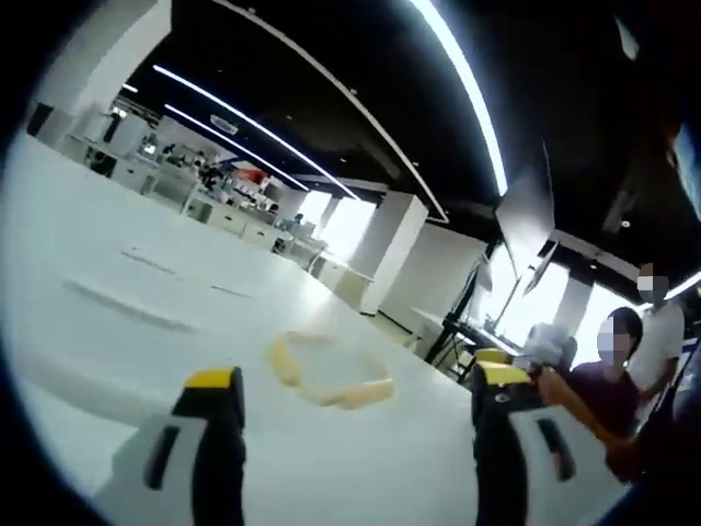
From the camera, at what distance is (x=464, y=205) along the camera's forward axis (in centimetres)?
402.9

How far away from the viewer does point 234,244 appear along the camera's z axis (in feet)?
2.56

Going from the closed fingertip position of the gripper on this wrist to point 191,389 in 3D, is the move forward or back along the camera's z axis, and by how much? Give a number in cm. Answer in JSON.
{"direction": "back", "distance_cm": 6.2}

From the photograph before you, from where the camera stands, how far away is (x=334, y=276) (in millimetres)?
3265

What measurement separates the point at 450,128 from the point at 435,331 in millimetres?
2349

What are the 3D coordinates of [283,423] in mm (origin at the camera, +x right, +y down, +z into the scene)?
(-67, 153, 172)

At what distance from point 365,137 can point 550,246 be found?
3717mm

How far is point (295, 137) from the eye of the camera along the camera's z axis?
424.8 centimetres

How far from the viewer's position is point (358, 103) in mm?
2466

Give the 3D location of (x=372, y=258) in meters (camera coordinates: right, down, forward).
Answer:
(0.372, -0.080, 4.668)

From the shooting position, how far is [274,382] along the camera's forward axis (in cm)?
22.7

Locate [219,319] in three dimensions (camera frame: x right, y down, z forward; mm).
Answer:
(-193, 82, 283)

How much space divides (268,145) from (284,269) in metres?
5.38

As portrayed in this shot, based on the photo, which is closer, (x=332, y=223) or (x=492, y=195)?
(x=492, y=195)

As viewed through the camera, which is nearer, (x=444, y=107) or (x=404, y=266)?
(x=444, y=107)

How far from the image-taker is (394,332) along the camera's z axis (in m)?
4.20

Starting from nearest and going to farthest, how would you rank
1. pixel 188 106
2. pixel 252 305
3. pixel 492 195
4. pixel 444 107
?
pixel 252 305 < pixel 444 107 < pixel 492 195 < pixel 188 106

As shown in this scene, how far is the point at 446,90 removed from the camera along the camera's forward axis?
68.87 inches

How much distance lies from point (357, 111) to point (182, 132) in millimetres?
5249

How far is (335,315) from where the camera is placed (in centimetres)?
64.6

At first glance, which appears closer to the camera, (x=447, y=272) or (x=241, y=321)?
(x=241, y=321)

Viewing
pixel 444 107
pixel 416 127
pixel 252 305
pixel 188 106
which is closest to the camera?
pixel 252 305

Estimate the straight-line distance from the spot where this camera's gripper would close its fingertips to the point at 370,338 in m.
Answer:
0.50

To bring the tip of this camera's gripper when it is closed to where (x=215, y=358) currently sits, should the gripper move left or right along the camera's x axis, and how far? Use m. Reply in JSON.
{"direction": "left", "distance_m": 0.150}

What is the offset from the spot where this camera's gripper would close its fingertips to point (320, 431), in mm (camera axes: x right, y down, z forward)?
(-32, 120, 61)

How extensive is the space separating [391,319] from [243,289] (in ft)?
15.88

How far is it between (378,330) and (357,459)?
0.56m
